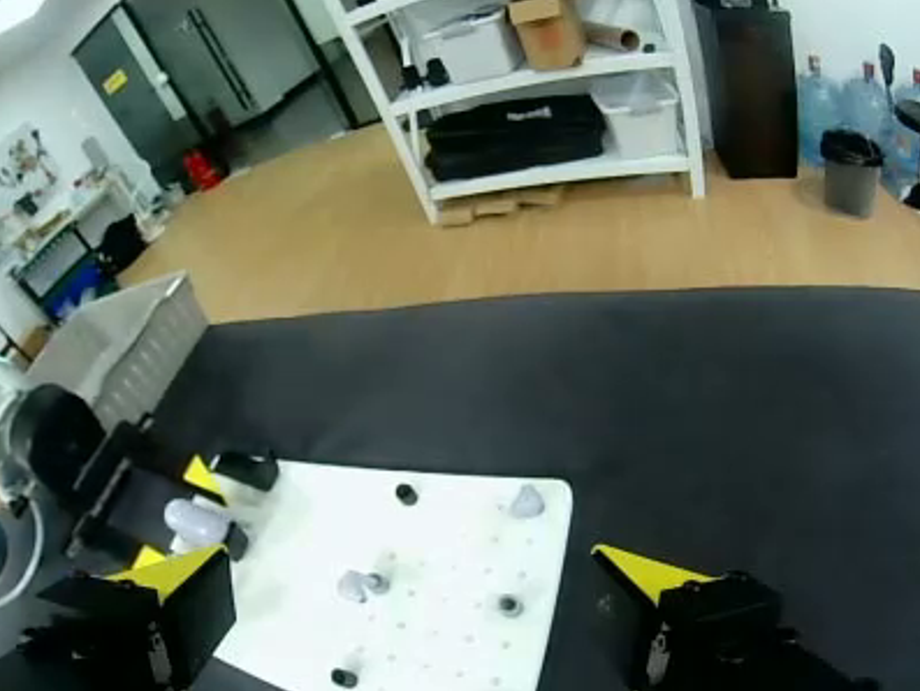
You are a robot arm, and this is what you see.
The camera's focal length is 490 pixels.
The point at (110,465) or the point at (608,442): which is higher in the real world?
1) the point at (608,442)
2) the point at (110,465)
2
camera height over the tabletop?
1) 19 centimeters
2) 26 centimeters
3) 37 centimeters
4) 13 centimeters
2
